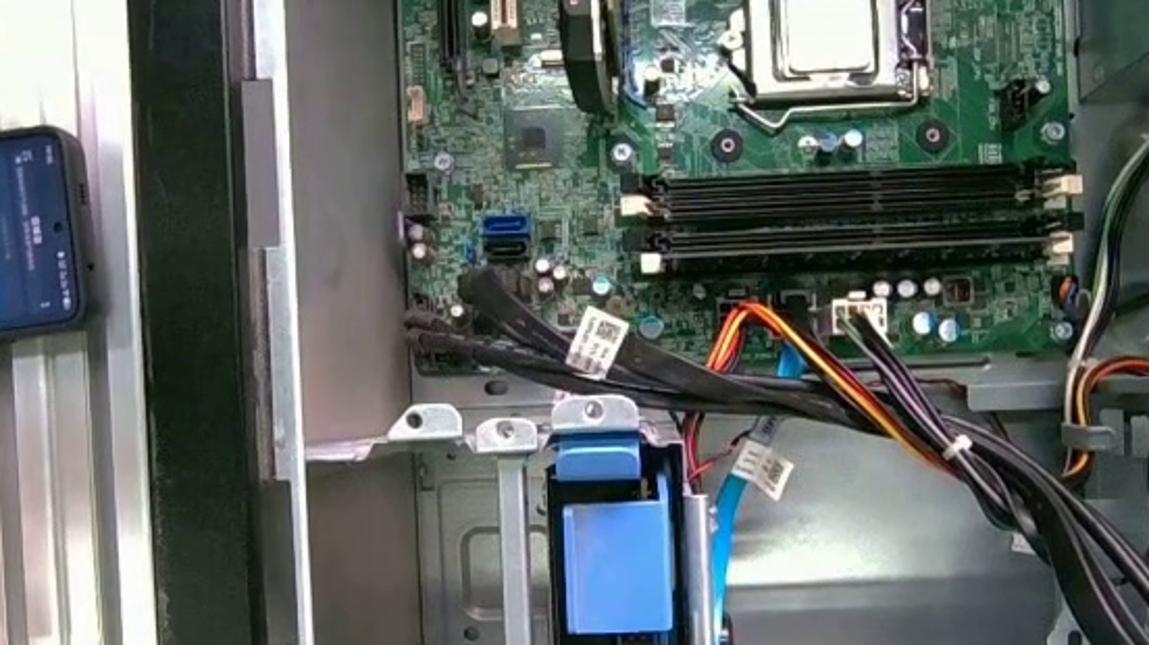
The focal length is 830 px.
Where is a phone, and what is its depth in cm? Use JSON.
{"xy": [21, 231], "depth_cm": 31.5}
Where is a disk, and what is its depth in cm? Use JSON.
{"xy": [619, 548], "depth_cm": 16.5}
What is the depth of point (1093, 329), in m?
0.289
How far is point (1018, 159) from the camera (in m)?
0.299
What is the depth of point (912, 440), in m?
0.248
